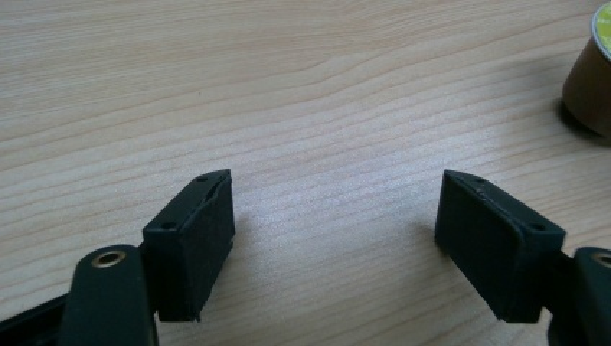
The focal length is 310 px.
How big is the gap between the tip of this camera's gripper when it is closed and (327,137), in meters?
0.025

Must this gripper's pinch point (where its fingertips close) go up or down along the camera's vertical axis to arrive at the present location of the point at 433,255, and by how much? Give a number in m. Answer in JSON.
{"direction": "down", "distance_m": 0.020}

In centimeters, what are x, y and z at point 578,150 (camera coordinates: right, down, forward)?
(10.8, -0.9, 12.2)

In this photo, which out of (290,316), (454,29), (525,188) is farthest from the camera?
(454,29)

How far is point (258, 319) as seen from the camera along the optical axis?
93 millimetres

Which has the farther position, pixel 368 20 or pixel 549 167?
pixel 368 20

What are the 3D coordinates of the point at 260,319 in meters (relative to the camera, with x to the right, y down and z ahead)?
(-0.014, 0.044, 0.093)

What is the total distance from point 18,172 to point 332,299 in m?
0.126

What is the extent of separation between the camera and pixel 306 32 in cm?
15.7

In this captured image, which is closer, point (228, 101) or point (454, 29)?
point (228, 101)

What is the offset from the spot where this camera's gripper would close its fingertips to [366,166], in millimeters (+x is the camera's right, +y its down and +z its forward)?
(14, -10, 6)

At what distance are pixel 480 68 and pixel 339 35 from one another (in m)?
0.069

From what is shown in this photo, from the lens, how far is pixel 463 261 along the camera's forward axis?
7.8 centimetres

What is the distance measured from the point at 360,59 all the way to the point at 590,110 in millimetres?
91

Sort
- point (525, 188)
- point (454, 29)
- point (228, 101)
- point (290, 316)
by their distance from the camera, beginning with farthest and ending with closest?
point (454, 29), point (228, 101), point (525, 188), point (290, 316)

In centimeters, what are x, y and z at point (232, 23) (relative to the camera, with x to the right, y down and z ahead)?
(-3.8, -7.7, 16.1)

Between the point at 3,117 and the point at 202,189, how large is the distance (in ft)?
0.385

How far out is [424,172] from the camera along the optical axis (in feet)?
0.387

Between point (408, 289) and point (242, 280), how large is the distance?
5.2 centimetres

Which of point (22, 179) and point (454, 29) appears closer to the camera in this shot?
point (22, 179)

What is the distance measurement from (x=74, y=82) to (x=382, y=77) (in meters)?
0.140

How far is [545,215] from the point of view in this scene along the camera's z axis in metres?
0.109

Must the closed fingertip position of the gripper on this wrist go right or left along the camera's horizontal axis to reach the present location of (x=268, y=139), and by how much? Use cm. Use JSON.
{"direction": "left", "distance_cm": 2.4}

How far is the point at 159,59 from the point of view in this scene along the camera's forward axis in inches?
5.82

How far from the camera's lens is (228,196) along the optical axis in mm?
87

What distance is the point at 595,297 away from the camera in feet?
0.161

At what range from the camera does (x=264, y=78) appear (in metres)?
0.142
